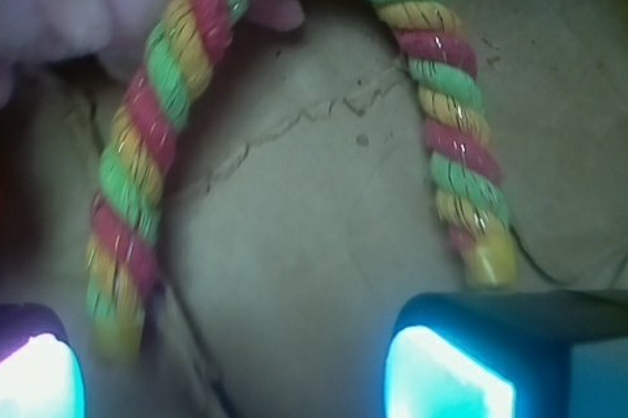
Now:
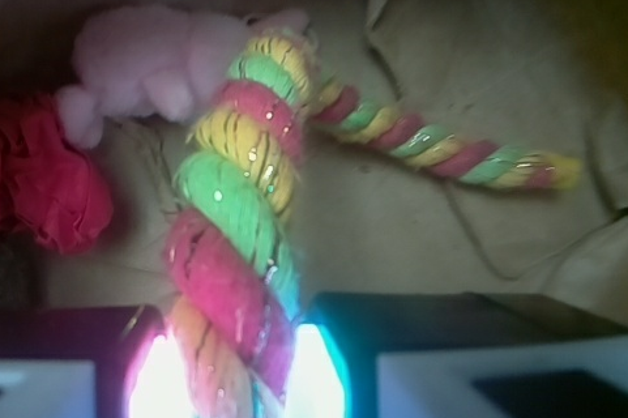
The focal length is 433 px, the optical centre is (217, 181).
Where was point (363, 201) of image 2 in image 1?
[362, 182]
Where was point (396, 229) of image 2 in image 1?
[407, 218]
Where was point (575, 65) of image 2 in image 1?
[620, 8]
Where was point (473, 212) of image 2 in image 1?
[509, 194]
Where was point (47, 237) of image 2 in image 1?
moved
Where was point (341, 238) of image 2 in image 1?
[333, 232]
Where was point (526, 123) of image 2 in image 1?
[568, 79]
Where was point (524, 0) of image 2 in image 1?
out of view
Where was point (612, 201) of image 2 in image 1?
out of view
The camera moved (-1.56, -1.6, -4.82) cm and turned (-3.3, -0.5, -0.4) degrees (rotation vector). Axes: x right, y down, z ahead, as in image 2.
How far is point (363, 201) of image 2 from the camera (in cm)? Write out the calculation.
Match in image 1: (362, 182)
Lens distortion: small
Without the rotation = (362, 182) rotated by (3.3, 0.5, 0.4) degrees = (367, 158)
Shift in y = 158 - 201 = -43 px
Pixels from centre = 158 - 181 = -23 px
Depth = (focal length * move down - pixels from centre * move ahead) / shift = (433 * (-1.6) - (-23) * (-4.82)) / (-43) = (-692.8 - 110.86) / (-43) = -803.66 / (-43) = 18.7 cm
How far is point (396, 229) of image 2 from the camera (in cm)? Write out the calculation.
Match in image 1: (407, 218)
Lens distortion: small
Without the rotation = (407, 218) rotated by (3.3, 0.5, 0.4) degrees = (411, 194)
Shift in y = 194 - 229 = -35 px
Pixels from centre = 194 - 181 = 13 px
Depth = (focal length * move down - pixels from centre * move ahead) / shift = (433 * (-1.6) - 13 * (-4.82)) / (-35) = (-692.8 - (-62.66)) / (-35) = -630.14 / (-35) = 18.0 cm
